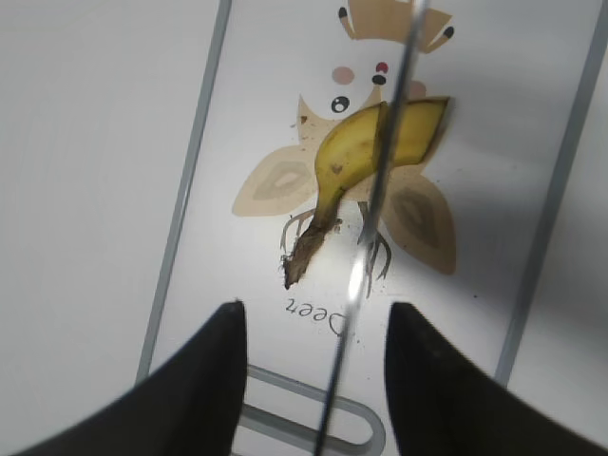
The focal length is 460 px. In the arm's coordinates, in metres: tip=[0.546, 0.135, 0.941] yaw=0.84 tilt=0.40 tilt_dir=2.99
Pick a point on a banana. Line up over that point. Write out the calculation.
Banana: pixel (347, 156)
Spot straight below the gripper: (373, 260)
Offset right in the image: about -0.012 m
Offset up in the image: about 0.060 m
Image right, in the arm's axes = (cos(yaw), sin(yaw)) = (cos(0.84), sin(0.84)) = (0.667, 0.745)
Image up, in the arm's axes = (-sin(yaw), cos(yaw)) = (-0.745, 0.667)
Move = offset right * image right + offset up * image up = -0.012 * (0.667, 0.745) + 0.060 * (-0.745, 0.667) = (-0.053, 0.031) m
New position = tip + move = (0.546, 0.135) + (-0.053, 0.031) = (0.493, 0.166) m
Length of the move = sqrt((-0.053)^2 + 0.031^2) = 0.061 m
Already lined up (within 0.02 m)? 0.061 >= 0.02, so no
